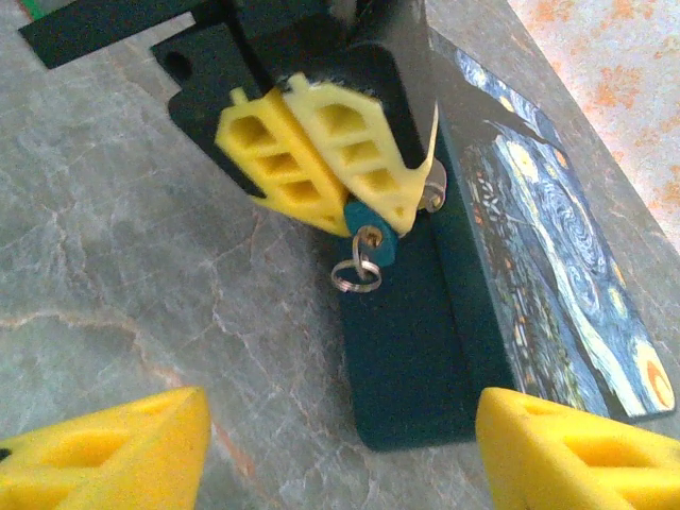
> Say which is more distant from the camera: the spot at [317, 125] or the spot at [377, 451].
the spot at [377, 451]
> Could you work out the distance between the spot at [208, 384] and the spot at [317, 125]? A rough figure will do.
12 cm
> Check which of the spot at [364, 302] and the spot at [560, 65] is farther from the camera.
the spot at [560, 65]
